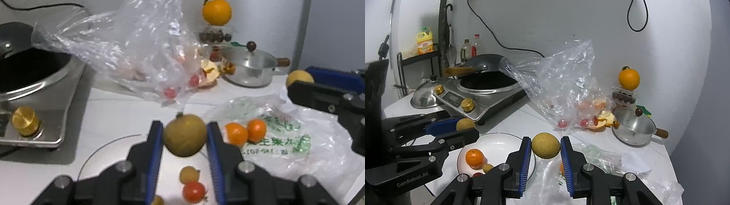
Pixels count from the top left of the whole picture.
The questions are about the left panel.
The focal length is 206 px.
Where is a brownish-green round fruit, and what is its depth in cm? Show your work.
Pixel: (184, 135)
Endpoints: (169, 151), (201, 119)
Span in pixels = √((201 − 169)² + (151 − 119)²) = 45 px
Physical span ≈ 2.5 cm
Depth = focal length × physical span / span in pixels = 206 × 2.5 / 45 = 11.4 cm
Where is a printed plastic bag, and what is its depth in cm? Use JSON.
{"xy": [285, 145], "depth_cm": 32.3}
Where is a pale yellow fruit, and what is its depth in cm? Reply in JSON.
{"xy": [299, 78], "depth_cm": 14.0}
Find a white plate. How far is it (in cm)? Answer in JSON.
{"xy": [90, 161], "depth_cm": 23.9}
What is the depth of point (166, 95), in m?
0.43
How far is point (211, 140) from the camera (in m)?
0.10
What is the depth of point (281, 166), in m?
0.28
